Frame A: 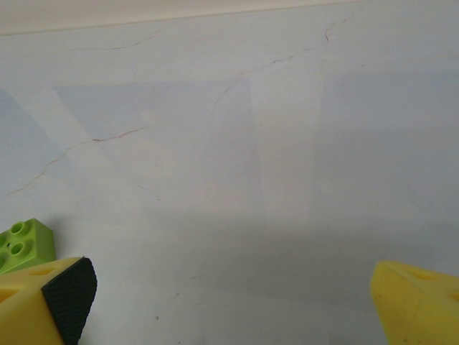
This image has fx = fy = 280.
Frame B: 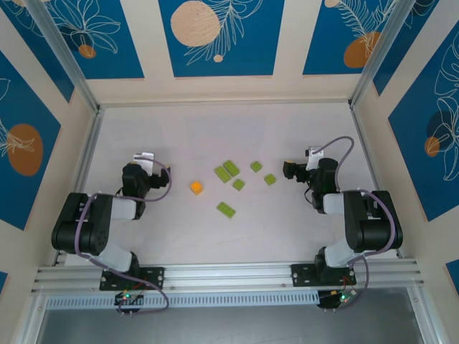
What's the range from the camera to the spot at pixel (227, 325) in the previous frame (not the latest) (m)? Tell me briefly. Close to 0.145 metres.
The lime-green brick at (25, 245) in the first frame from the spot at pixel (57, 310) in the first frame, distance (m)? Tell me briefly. Around 0.122 metres.
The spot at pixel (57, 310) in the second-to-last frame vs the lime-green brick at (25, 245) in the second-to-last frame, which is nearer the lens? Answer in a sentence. The closer one is the spot at pixel (57, 310) in the second-to-last frame.
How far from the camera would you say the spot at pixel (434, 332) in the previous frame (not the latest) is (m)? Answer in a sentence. It's 0.067 metres away.
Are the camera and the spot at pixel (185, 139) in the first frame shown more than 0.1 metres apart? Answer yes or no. Yes.
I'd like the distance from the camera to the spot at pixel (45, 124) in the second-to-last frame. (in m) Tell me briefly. Somewhere near 0.284 metres.
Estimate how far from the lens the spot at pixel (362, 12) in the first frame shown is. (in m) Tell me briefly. Approximately 0.311 metres.
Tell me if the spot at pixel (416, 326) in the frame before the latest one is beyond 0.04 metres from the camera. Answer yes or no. Yes.
